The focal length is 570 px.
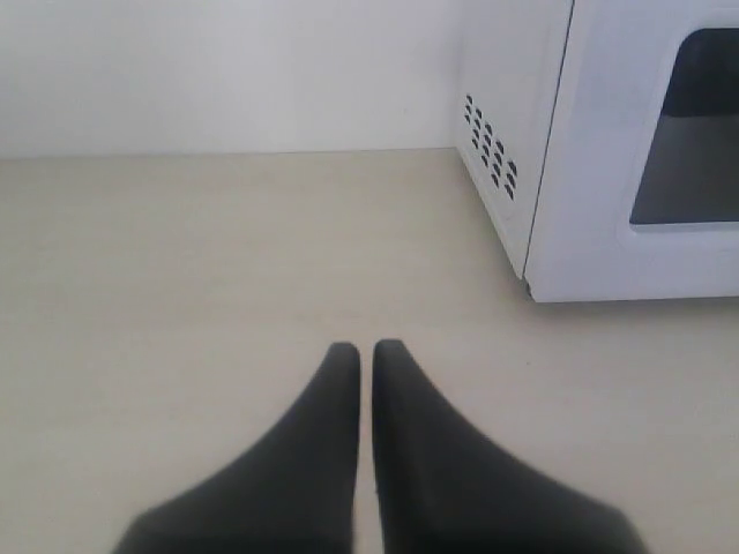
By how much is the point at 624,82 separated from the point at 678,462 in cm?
21.1

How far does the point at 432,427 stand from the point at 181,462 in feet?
0.930

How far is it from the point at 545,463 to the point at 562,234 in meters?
0.143

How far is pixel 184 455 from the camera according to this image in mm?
326

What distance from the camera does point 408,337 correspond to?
0.406 m

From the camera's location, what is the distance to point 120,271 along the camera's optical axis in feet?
1.566

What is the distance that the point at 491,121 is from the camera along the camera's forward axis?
0.506 metres

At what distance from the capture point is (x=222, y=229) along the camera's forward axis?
0.534 metres

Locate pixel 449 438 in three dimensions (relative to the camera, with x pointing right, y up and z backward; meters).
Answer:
(0.011, -0.025, -0.078)

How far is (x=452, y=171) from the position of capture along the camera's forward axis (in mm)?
632

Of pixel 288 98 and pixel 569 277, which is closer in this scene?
pixel 569 277

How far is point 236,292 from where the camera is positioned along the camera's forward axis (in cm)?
45.2

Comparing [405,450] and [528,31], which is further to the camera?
[528,31]

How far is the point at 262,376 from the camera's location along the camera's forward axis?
37.6cm

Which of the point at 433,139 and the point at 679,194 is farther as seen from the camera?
the point at 433,139

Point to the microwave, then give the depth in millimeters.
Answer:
(612, 151), 341 millimeters

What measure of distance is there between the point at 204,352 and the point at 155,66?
0.355 meters

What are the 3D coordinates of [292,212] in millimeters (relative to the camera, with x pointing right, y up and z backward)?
(-73, 38, -558)
